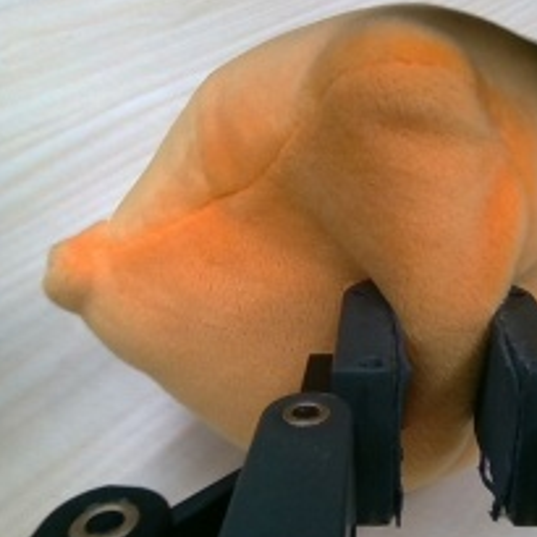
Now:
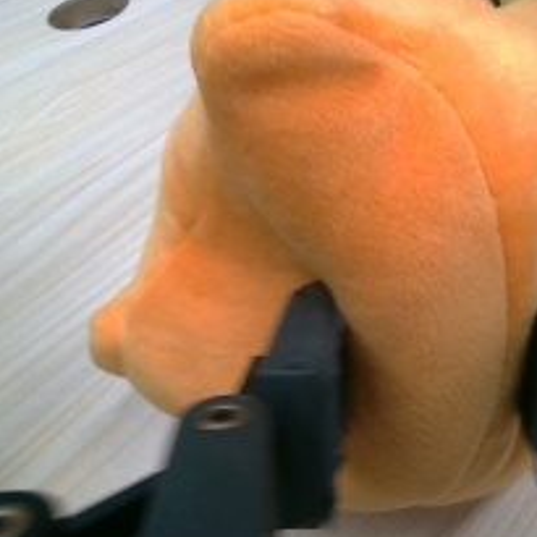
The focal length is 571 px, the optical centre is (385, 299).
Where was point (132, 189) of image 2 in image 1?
[86, 152]
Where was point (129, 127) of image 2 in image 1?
[88, 88]
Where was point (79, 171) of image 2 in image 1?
[32, 125]
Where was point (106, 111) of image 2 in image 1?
[64, 68]
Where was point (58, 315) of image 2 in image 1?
[0, 266]
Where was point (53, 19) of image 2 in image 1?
out of view
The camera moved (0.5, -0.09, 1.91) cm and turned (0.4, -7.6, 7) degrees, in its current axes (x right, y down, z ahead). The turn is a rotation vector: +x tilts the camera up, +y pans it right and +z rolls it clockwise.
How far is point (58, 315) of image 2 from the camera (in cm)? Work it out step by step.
In image 1: (0, 266)
Lens distortion: small
Without the rotation = (0, 266) rotated by (-0.4, 7.6, -7) degrees = (101, 312)
Disparity in x = 101 - 58 = 43 px
Pixels from centre = 101 - 385 = -284 px
Depth = (focal length * move right - pixels from centre * move ahead) / disparity = (571 * 0.5 - (-284) * 1.91) / 43 = (285.5 - (-542.44)) / 43 = 827.94 / 43 = 19.3 cm
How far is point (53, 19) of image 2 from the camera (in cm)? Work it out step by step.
In image 1: out of view, so can't triangulate
Depth by eye: about 34.7 cm
